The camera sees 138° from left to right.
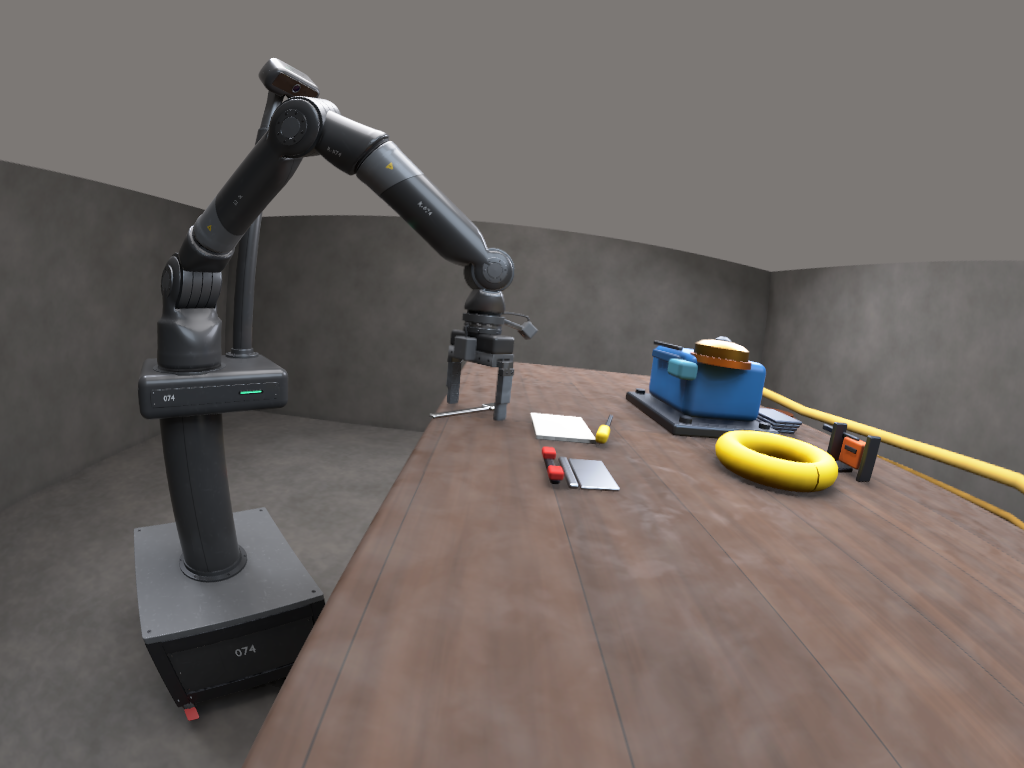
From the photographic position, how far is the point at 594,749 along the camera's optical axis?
13.9 cm

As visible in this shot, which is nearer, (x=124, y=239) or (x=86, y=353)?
(x=86, y=353)

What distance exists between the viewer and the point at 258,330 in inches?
117.92

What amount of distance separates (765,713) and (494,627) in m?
0.165

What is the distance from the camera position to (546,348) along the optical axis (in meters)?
3.091

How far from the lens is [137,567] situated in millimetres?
713

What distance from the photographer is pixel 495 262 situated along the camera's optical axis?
2.104ft

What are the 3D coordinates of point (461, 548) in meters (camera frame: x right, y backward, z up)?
(-0.039, -0.308, -0.126)

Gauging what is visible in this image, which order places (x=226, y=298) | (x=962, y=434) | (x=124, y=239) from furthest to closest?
1. (x=226, y=298)
2. (x=124, y=239)
3. (x=962, y=434)

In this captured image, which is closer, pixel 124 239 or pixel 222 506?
pixel 222 506

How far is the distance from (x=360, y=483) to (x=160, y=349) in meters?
1.615

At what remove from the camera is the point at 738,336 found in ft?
10.210

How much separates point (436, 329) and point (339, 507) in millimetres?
1570

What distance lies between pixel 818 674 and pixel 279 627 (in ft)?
3.370

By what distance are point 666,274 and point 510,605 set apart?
3.159 metres

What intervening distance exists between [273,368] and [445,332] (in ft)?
7.412

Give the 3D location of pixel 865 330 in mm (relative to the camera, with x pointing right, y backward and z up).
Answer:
(2160, -1954, 327)

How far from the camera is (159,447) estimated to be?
2035mm

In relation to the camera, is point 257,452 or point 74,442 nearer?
point 74,442

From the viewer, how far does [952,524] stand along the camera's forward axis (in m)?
0.327

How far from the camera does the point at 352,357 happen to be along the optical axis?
3.060m

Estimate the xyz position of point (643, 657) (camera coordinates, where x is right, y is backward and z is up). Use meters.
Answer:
(0.076, -0.201, -0.157)

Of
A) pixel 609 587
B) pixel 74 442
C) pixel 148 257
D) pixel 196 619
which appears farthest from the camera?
pixel 148 257
